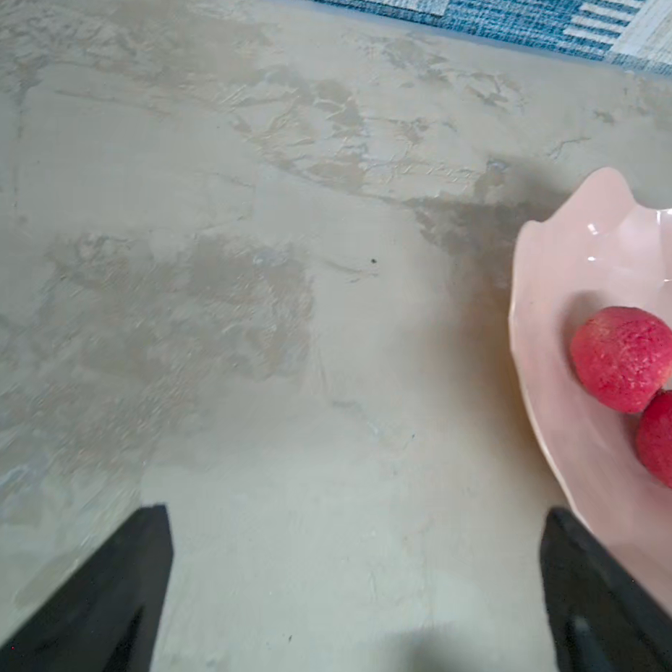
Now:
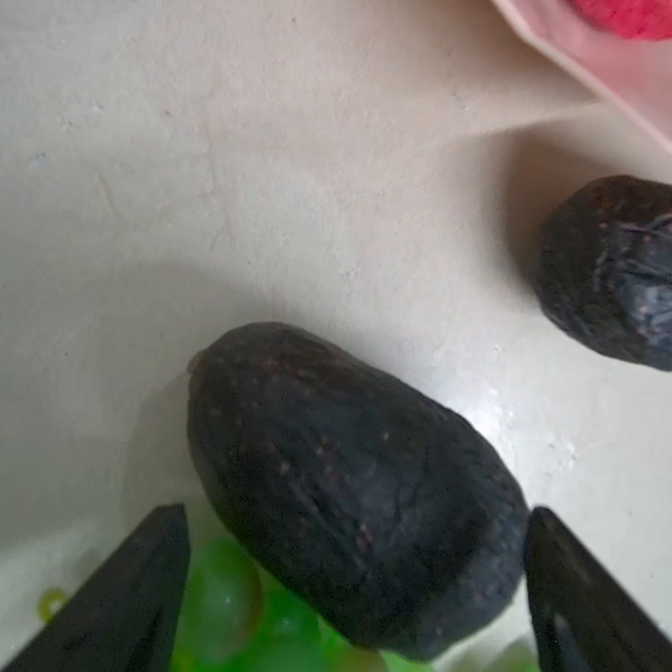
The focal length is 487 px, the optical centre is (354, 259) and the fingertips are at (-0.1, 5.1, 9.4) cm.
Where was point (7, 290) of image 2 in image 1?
[321, 639]
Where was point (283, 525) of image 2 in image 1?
out of view
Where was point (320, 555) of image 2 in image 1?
out of view
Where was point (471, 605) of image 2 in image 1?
out of view
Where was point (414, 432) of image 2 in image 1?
out of view
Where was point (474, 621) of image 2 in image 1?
out of view
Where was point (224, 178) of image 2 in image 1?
[430, 582]
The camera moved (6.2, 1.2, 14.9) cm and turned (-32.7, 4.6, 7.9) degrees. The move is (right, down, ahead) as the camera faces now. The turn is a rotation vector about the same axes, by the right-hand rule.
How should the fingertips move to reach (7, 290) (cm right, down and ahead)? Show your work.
Same point in image 1: (321, 639)
Lens distortion: small
Without the rotation = (321, 639) rotated by (32.7, -4.6, -7.9) degrees = (317, 308)
Parallax in x = 317 - 7 = 310 px
Pixels from centre = 317 - 354 = -37 px
Depth = (focal length × move right - pixels from centre × move ahead) / parallax = (487 × 6.2 - (-37) × 14.9) / 310 = (3019.4 - (-551.3)) / 310 = 3570.7 / 310 = 11.5 cm
Right of the camera = (x - centre x) × depth / focal length = (7 - 354) × 11.5 / 487 = -8.2 cm
Down from the camera = (y - centre y) × depth / focal length = (290 - 259) × 11.5 / 487 = 0.7 cm
Offset = (right, down, depth) - fingertips = (-8.2, 0.7, 11.5) - (-0.1, 5.1, 9.4) = (-8.1, -4.4, 2.1) cm
Between the fingers? no
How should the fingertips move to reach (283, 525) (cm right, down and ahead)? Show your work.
Same point in image 1: out of view, so can't triangulate
Depth by eye ≈ 9.6 cm
Right of the camera ≈ -1.4 cm
Down from the camera ≈ 4.9 cm
Offset = (right, down, depth) - fingertips = (-1.4, 4.9, 9.6) - (-0.1, 5.1, 9.4) = (-1.3, -0.2, 0.2) cm
Between the fingers? yes
